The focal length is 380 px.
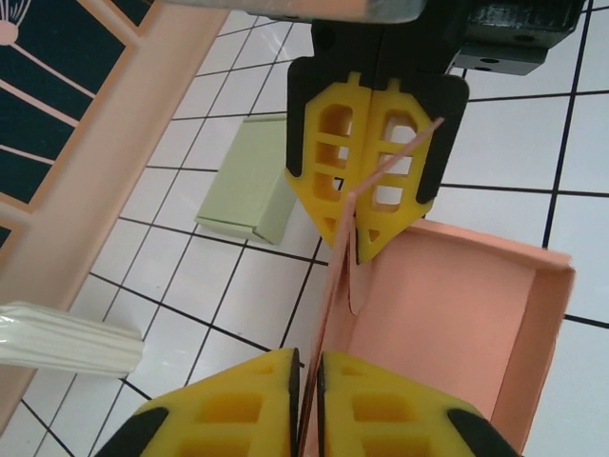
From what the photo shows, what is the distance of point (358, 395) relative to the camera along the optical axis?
6.8 cm

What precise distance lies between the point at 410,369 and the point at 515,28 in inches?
7.44

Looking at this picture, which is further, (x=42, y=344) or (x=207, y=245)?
(x=207, y=245)

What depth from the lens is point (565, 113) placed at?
32.4 centimetres

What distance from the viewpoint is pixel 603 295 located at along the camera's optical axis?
257mm

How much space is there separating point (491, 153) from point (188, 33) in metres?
0.63

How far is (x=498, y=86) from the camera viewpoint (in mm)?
370

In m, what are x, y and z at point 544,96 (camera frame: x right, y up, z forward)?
(0.221, 0.122, 0.341)

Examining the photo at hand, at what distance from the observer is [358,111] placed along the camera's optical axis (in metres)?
0.11

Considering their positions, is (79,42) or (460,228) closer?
(460,228)

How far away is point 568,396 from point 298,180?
244 mm

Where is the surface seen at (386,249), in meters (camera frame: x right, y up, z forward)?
(0.052, -0.012, 0.235)

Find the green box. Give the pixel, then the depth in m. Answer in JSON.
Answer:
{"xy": [249, 181], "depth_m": 0.434}

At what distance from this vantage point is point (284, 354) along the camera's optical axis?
86mm

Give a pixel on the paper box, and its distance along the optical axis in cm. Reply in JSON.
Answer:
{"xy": [457, 314], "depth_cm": 22.5}

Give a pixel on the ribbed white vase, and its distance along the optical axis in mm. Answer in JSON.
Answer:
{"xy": [67, 338], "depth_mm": 385}

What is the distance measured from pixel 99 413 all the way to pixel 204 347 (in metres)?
0.17

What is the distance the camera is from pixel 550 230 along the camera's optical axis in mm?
291

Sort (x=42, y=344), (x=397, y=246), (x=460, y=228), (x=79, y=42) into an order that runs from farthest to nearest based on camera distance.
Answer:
(x=79, y=42) > (x=42, y=344) > (x=397, y=246) > (x=460, y=228)

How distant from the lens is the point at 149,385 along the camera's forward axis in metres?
0.43
